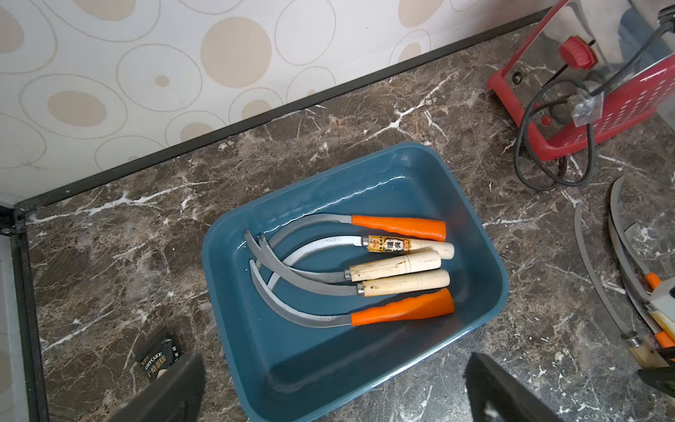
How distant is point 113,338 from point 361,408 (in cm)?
34.6

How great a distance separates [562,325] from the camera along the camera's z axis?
1.296 ft

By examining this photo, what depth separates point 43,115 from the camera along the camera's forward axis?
1.128 ft

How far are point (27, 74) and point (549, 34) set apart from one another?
2.273 ft

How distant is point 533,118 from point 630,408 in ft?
1.364

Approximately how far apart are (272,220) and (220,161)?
143mm

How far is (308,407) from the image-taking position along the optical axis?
0.966 ft

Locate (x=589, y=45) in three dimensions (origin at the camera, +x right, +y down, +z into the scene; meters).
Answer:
(0.340, -0.209, 0.364)

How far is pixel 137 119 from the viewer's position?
40.9 cm

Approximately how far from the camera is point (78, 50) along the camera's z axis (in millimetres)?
307

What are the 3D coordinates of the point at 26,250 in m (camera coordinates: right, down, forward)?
(-0.474, 0.057, 0.400)

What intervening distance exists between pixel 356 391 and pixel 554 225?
409 millimetres

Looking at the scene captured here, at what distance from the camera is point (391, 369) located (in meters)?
0.299

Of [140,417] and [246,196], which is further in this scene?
[246,196]

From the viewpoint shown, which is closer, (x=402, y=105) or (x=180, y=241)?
(x=180, y=241)

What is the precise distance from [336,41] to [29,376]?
2.185ft

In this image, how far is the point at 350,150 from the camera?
468 mm

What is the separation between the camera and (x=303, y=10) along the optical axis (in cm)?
39.1

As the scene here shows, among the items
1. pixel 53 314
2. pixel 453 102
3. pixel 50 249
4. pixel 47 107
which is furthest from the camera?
pixel 453 102

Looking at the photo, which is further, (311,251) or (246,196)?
(246,196)

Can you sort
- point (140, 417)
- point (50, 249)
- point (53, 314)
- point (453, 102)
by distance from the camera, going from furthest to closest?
point (453, 102) > point (50, 249) > point (53, 314) > point (140, 417)

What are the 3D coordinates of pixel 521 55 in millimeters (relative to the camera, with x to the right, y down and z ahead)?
(305, -241, 447)

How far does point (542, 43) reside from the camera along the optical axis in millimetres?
421
